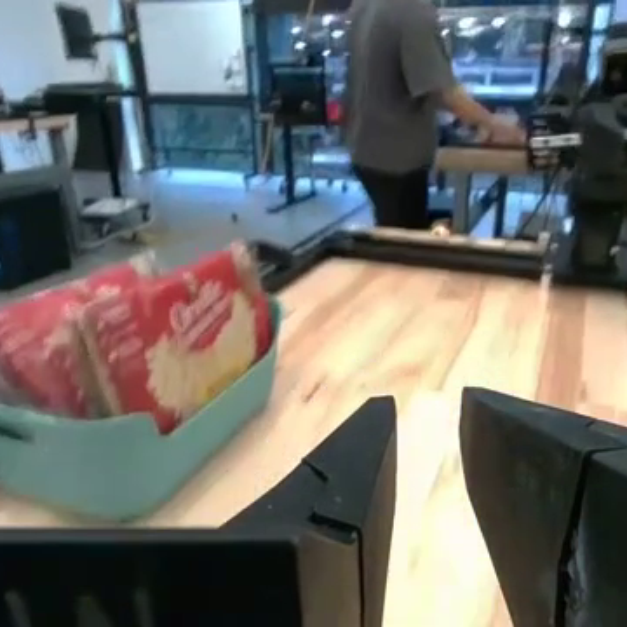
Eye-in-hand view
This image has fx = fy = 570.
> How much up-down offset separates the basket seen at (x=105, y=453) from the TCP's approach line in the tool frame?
11.4 cm down
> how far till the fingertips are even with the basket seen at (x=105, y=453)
15.9 cm
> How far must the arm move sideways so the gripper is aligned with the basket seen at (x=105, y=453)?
15.2 cm left
